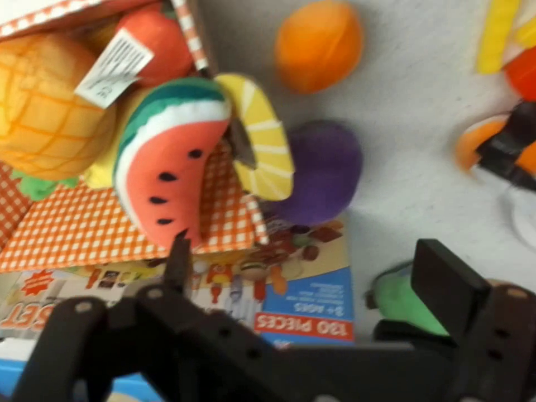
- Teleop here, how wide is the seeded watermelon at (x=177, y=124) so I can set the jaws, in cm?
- A gripper closing on the seeded watermelon at (x=177, y=124) needs an opening of about 4.7 cm.
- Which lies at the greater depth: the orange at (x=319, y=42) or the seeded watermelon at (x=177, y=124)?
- When the orange at (x=319, y=42) and the seeded watermelon at (x=177, y=124) are compared by camera distance, the farther is the orange.
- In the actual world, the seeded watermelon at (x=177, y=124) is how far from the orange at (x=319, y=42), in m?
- The segment joining the seeded watermelon at (x=177, y=124) and the orange at (x=319, y=42) has a length of 0.107 m.
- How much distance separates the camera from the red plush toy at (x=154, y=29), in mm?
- From the lens, the red plush toy at (x=154, y=29) is about 220 mm away.
